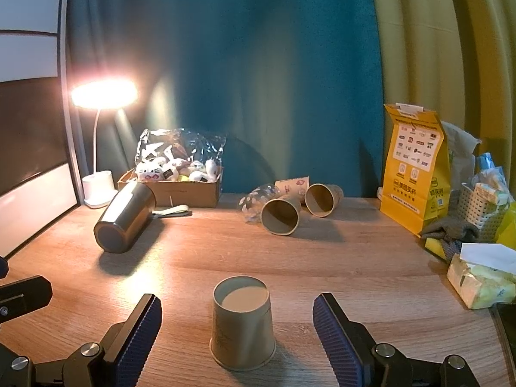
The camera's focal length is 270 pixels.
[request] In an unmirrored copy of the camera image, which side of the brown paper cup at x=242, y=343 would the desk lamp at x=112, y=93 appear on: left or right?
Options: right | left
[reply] left
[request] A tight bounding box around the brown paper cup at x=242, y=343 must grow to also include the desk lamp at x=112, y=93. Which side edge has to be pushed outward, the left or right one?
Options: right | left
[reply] left
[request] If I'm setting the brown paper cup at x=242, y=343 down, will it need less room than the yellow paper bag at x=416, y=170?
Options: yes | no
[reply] yes
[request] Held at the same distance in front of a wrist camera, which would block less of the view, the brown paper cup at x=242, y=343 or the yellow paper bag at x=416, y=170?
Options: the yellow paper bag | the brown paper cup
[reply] the brown paper cup
